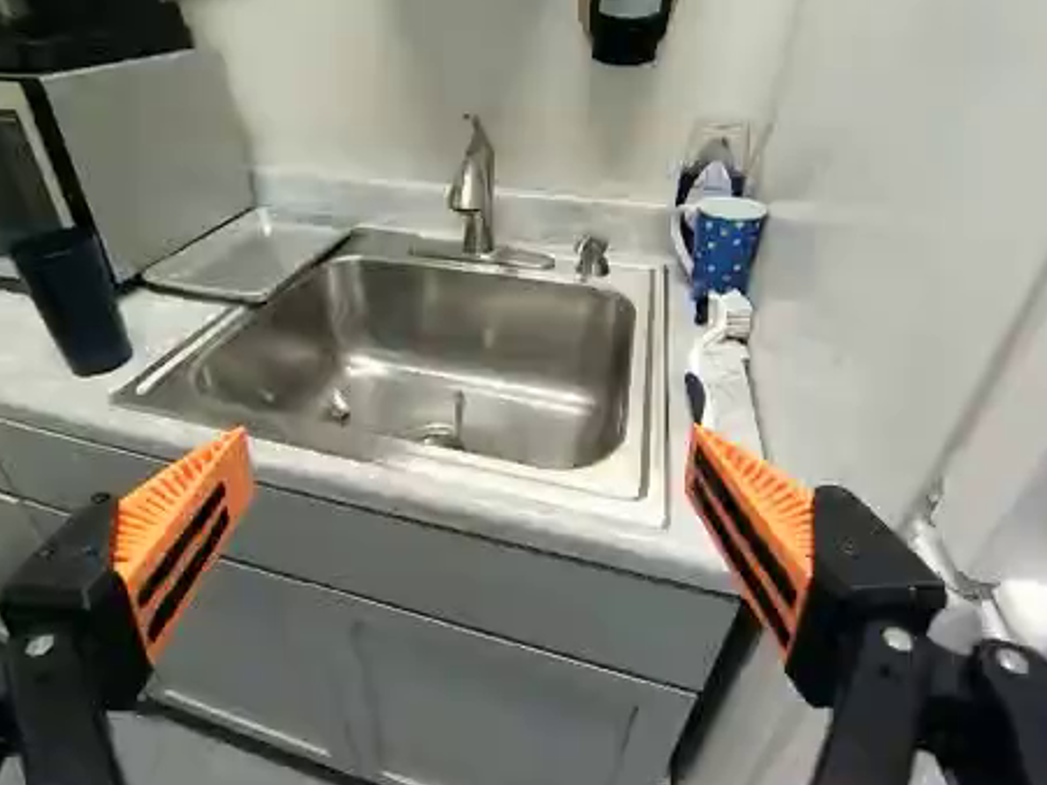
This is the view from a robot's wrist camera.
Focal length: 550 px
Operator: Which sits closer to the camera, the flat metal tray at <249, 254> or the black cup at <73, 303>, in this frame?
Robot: It's the black cup.
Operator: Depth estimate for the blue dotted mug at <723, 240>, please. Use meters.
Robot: Estimated at 0.719 meters.
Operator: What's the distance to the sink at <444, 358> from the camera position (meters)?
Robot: Roughly 0.955 meters.
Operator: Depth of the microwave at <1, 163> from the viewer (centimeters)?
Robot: Depth: 69.2 centimeters.
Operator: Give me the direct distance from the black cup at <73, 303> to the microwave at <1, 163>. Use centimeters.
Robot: It comes to 25.4 centimeters.
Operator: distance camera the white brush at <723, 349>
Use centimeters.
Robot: I'd estimate 67.8 centimeters.
